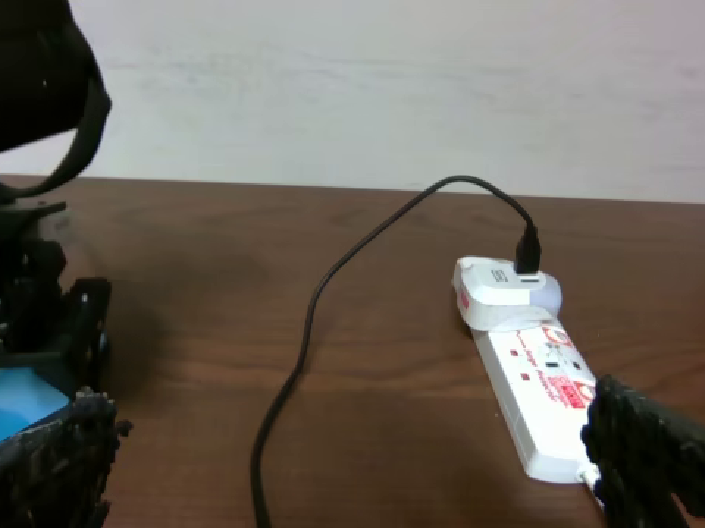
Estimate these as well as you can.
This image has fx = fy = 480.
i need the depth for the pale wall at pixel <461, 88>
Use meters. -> ~0.55 meters
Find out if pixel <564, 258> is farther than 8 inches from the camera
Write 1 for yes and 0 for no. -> 1
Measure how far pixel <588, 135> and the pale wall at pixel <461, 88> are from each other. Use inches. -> ~7 inches
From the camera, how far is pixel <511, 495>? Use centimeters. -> ~26 centimeters
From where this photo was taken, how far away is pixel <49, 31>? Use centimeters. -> ~20 centimeters
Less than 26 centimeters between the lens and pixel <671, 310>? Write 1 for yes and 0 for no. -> 0
